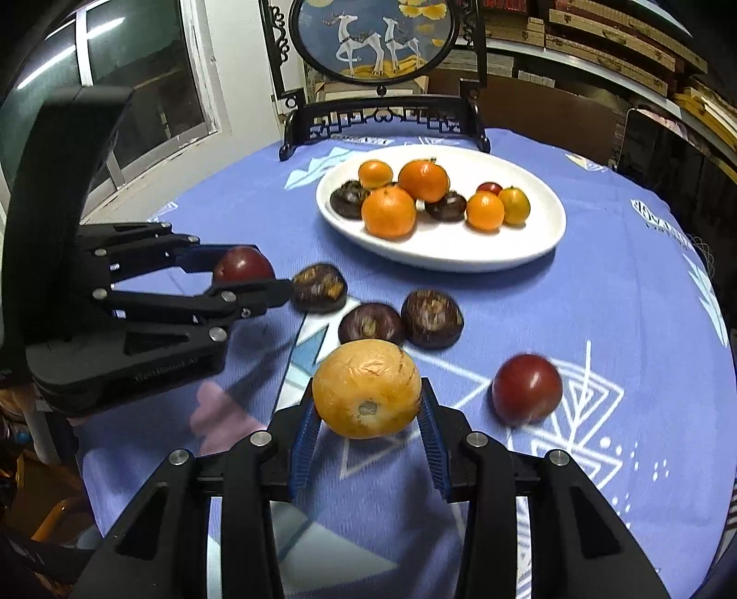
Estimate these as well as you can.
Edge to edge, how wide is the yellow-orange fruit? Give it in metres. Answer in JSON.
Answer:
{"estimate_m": 0.041}
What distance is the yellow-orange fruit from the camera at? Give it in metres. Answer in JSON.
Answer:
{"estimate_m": 0.095}
